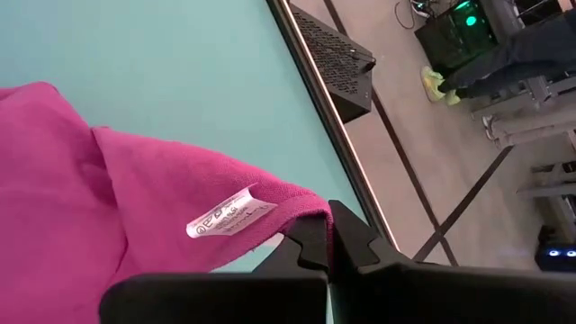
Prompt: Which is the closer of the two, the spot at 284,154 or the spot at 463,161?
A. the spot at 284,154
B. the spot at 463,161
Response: A

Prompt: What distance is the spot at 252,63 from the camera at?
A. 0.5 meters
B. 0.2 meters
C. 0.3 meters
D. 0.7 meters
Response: A

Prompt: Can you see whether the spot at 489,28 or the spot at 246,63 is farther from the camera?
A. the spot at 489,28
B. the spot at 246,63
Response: A

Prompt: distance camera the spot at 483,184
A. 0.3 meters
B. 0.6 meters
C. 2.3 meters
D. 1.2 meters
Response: C

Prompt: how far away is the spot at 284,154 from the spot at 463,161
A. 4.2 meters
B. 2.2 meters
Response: B

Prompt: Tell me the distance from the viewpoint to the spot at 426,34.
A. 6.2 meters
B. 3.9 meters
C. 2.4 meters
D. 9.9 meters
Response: C

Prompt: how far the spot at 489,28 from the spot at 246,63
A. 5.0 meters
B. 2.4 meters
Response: B

